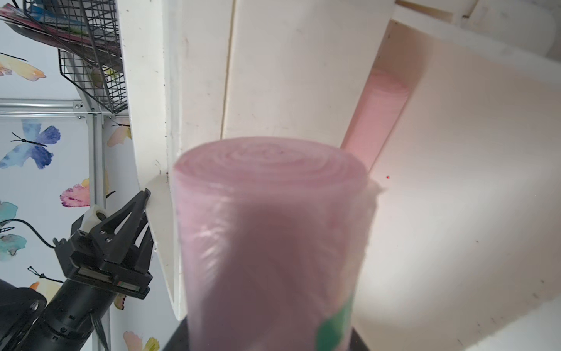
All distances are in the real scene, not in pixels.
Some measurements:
Input: How far is the point at (39, 345) located from the point at (126, 284)?
Output: 3.6in
Input: Give me the depth of the point at (241, 136).
Output: 5.0in
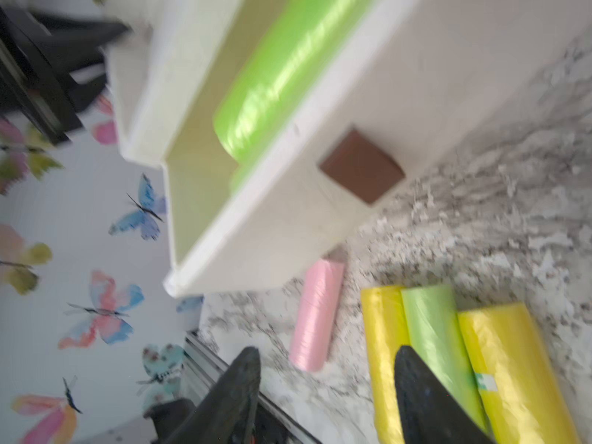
Input: How far is the point at (278, 321) located from the point at (394, 121)?
Output: 15.1in
Input: Give me the depth of the point at (551, 355).
Output: 6.9in
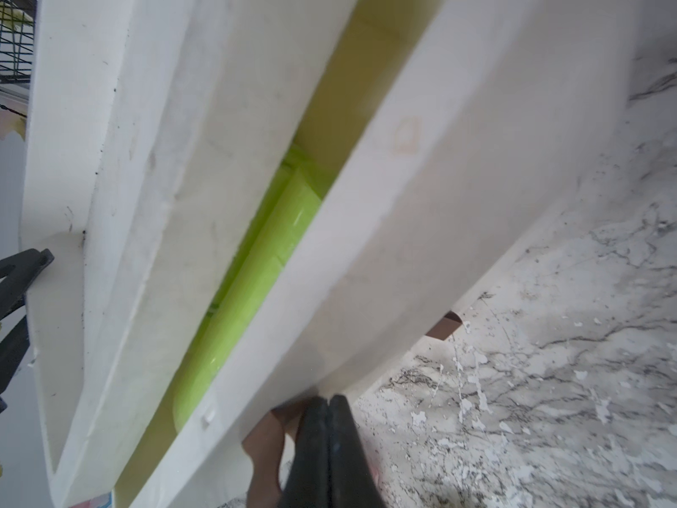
Input: How far is the point at (163, 342) located from the point at (441, 376)?
Output: 9.7in
Input: Give me the depth of the point at (1, 199).
Output: 16.4in
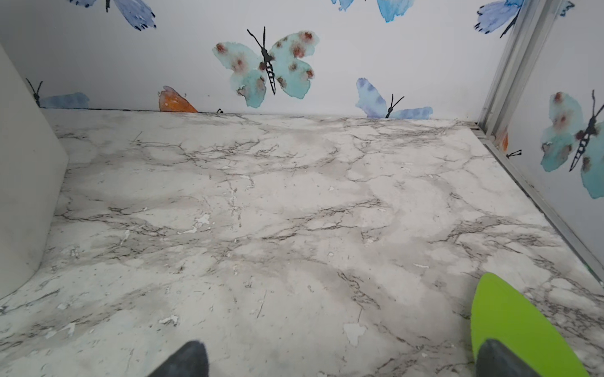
Input: How far is the point at (142, 316) located from the point at (548, 349)?
Output: 10.7in
Input: Give me the depth of the point at (250, 196).
Output: 11.8in
